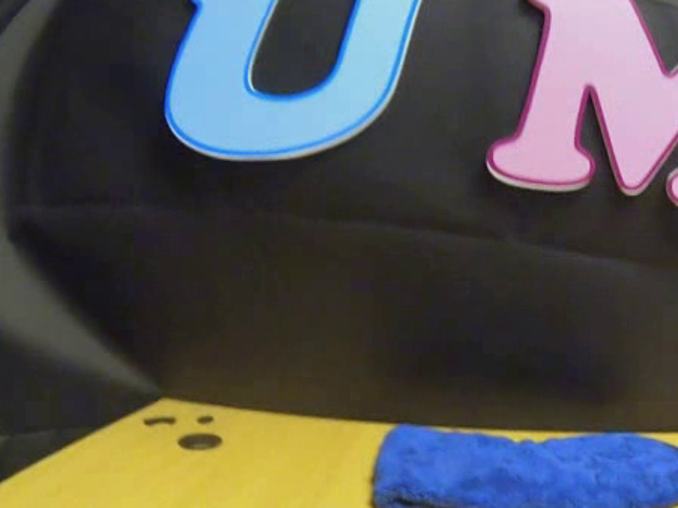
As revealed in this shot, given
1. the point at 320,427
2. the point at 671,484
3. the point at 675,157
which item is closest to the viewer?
the point at 671,484

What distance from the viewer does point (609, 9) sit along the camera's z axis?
454 mm

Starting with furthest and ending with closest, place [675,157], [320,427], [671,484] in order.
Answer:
[320,427]
[675,157]
[671,484]

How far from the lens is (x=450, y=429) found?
1.806ft

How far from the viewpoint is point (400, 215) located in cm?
53.1

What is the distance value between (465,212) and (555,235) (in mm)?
107

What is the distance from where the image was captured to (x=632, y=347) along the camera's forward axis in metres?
0.485

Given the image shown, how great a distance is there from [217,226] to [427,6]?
0.370 meters

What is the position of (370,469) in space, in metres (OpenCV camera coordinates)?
(0.018, 0.247, 0.452)

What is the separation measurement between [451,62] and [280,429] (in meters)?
0.528

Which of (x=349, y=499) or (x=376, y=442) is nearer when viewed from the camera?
(x=349, y=499)

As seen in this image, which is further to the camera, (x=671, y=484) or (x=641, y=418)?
(x=641, y=418)

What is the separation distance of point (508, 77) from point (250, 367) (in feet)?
1.622

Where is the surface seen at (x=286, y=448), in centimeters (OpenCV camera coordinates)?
(-7.6, 23.8, 50.9)

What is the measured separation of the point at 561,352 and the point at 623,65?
409 mm

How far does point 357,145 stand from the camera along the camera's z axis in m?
0.531

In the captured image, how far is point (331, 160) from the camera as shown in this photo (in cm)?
53.8

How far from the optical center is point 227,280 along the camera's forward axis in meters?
0.585

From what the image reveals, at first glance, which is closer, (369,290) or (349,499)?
(349,499)

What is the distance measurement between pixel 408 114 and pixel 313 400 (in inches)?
15.77

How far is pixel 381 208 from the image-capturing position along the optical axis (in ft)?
1.755

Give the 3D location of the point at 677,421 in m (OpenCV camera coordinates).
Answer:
(0.440, 0.252, 0.478)

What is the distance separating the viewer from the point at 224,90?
534mm
